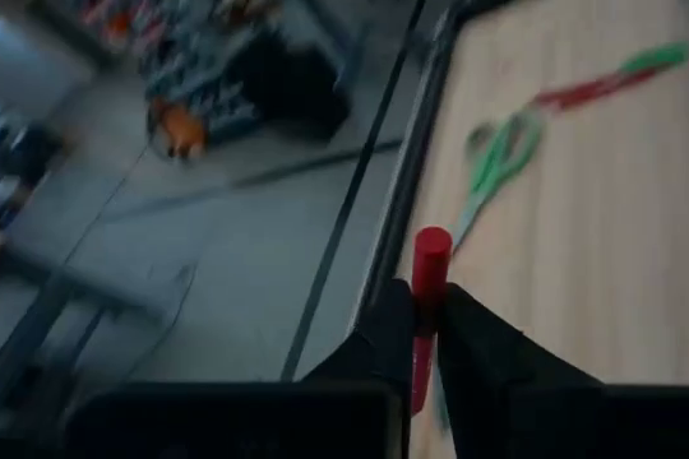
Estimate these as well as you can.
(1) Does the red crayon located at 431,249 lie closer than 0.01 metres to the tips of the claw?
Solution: Nope
